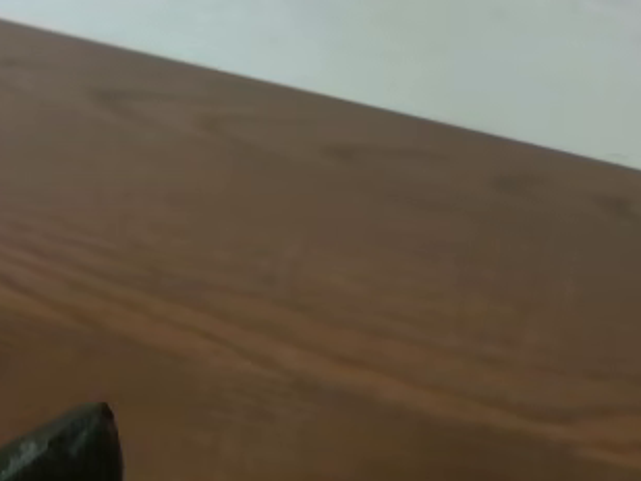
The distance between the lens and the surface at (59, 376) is 329 millimeters.
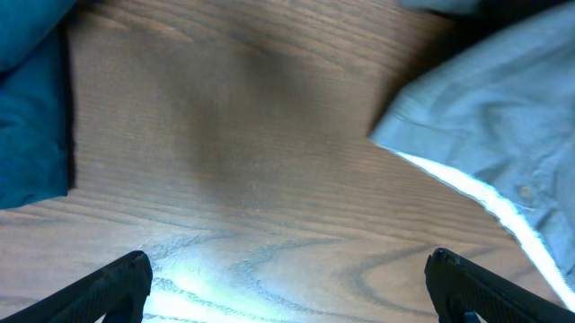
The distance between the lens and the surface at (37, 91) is 220 millimeters.
